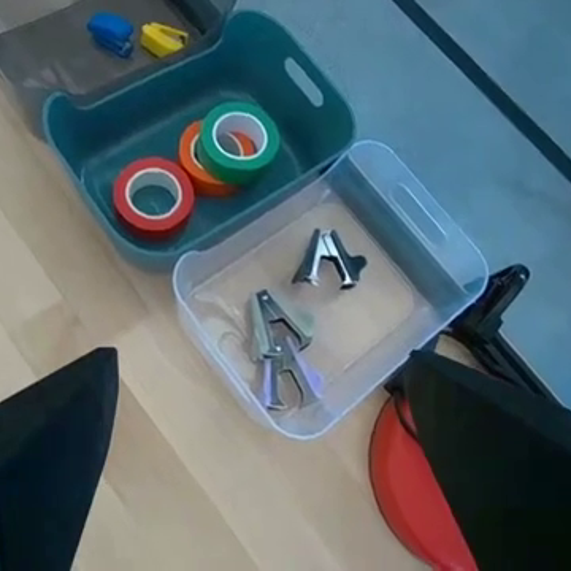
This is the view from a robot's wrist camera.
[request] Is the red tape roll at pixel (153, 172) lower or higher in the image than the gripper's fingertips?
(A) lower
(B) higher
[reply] (B) higher
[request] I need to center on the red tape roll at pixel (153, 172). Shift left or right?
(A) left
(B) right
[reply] (A) left
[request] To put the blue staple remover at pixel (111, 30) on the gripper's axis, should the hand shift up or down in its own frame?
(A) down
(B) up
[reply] (B) up
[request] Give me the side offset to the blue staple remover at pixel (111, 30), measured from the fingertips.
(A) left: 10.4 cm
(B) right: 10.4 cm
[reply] (A) left: 10.4 cm
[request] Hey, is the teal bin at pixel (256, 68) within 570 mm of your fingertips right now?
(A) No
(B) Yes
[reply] (B) Yes
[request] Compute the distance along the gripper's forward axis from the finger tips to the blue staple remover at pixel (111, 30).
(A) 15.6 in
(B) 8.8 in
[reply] (A) 15.6 in
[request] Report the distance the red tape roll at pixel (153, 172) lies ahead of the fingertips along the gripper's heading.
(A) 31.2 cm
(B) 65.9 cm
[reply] (A) 31.2 cm
